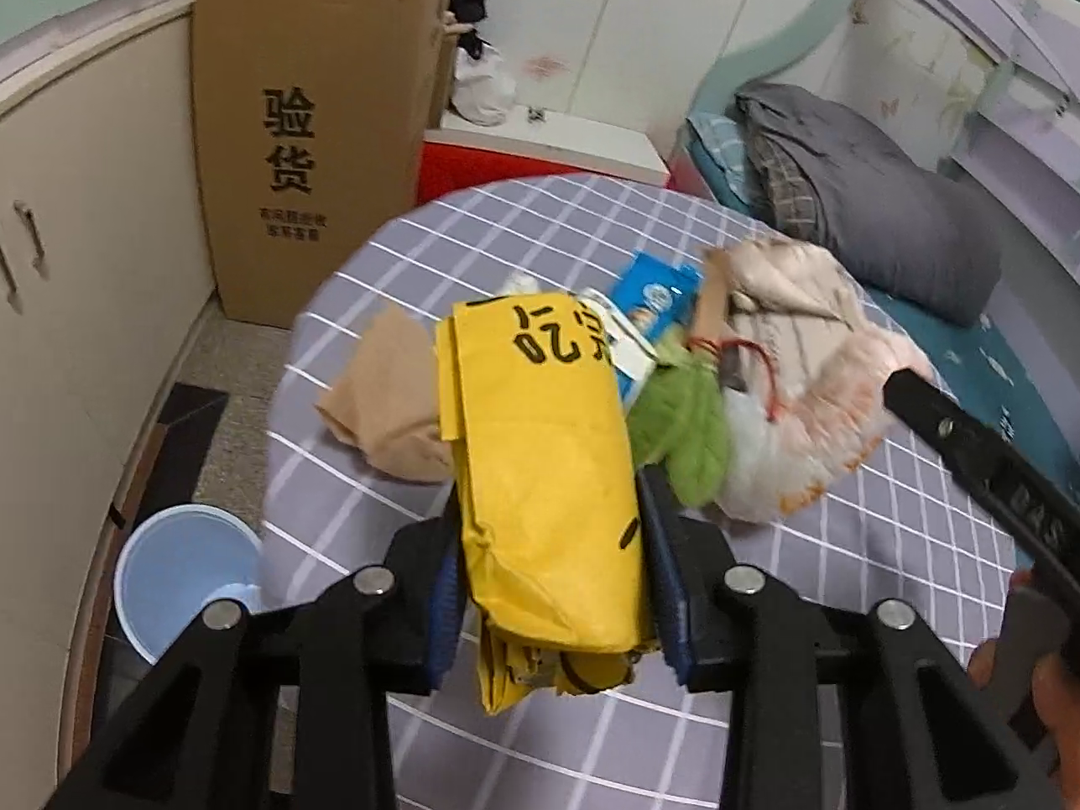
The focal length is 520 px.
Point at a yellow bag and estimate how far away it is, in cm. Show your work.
Position in the image: (529, 406)
Edge pixels: (461, 511), (633, 484)
Span in pixels = sqrt((633 - 461)^2 + (511 - 484)^2) = 174 px
Real span ≈ 3.5 cm
Distance = focal length * real span / span in pixels = 520 * 3.5 / 174 = 10.5 cm
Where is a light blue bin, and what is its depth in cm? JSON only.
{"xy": [194, 554], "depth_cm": 60.6}
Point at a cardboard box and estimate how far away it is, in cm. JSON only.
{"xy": [315, 58], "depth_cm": 70.4}
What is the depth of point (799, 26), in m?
1.265
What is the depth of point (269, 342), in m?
1.098
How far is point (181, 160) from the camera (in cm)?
76.8
